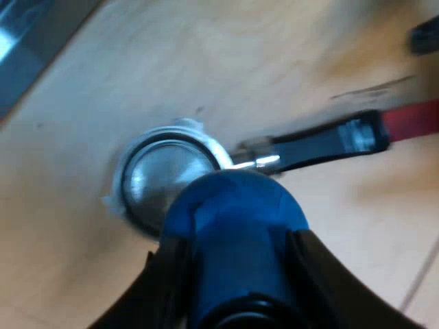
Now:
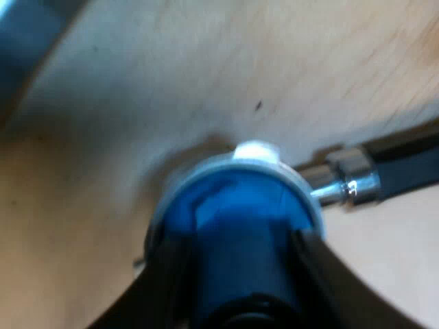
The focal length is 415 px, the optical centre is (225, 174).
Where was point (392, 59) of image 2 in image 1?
[294, 80]
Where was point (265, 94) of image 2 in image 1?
[203, 102]
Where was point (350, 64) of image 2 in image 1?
[264, 83]
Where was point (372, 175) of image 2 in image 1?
[275, 154]
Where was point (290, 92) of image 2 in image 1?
[221, 101]
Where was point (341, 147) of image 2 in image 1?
[259, 141]
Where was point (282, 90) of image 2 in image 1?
[216, 99]
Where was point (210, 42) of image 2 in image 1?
[163, 64]
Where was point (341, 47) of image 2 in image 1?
[257, 71]
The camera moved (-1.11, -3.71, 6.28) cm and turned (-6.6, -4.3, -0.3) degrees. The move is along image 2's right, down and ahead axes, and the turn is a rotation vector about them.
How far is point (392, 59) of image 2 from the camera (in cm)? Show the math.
Match in image 1: (294, 80)
Lens distortion: small
Without the rotation = (294, 80) rotated by (6.6, 4.3, 0.3) degrees = (330, 27)
Parallax in x = 330 - 392 = -62 px
Pixels from centre = 330 - 225 = 105 px
Depth = (focal length * move right - pixels from centre * move ahead) / parallax = (415 * (-1.11) - 105 * 6.28) / (-62) = (-460.65 - 659.4) / (-62) = -1120.05 / (-62) = 18.1 cm
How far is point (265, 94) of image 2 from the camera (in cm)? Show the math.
Match in image 1: (203, 102)
Lens distortion: small
Without the rotation = (203, 102) rotated by (6.6, 4.3, 0.3) degrees = (235, 52)
Parallax in y = 52 - 94 = -42 px
Pixels from centre = 52 - 174 = -122 px
Depth = (focal length * move down - pixels from centre * move ahead) / parallax = (415 * (-3.71) - (-122) * 6.28) / (-42) = (-1539.65 - (-766.16)) / (-42) = -773.49 / (-42) = 18.4 cm
